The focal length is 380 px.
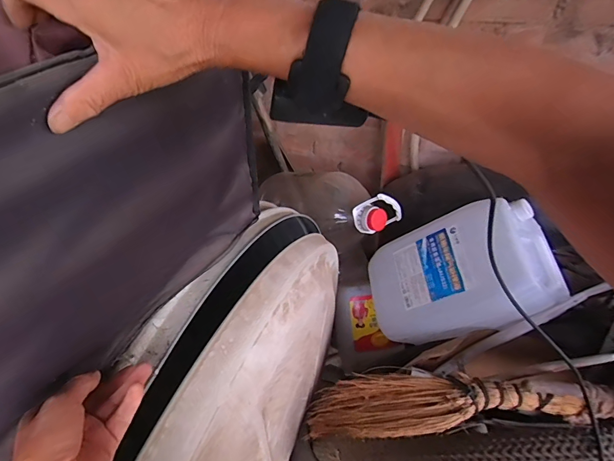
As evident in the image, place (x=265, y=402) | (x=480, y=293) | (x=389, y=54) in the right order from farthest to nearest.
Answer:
(x=480, y=293)
(x=265, y=402)
(x=389, y=54)

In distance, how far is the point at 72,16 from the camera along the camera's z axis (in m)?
0.199

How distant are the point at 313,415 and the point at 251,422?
29.0 centimetres

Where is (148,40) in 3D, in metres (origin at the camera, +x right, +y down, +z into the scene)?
(-0.090, -0.108, 0.209)

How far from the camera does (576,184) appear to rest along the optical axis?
22.1 cm

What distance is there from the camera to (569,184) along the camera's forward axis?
8.78 inches

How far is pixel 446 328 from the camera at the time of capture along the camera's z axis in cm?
93.1

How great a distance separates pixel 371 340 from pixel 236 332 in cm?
74.3

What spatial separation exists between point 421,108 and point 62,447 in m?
0.307

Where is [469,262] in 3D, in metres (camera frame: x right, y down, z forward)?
(0.349, 0.070, 0.876)

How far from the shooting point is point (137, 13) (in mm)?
202

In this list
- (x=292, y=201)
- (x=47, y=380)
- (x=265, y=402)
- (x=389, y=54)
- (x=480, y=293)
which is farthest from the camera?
(x=292, y=201)

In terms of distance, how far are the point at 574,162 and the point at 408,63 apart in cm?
10.2

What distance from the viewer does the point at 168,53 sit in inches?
8.49

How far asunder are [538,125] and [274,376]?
16.15 inches

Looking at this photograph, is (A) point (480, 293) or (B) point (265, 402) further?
(A) point (480, 293)

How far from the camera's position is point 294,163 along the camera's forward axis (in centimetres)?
142.7

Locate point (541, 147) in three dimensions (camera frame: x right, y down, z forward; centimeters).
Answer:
(12.6, -4.5, 22.4)

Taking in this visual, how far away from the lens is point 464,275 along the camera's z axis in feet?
2.877

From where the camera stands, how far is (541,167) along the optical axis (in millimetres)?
230

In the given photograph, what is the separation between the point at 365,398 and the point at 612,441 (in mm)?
349

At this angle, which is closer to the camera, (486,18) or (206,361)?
(206,361)

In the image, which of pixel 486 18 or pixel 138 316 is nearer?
pixel 138 316
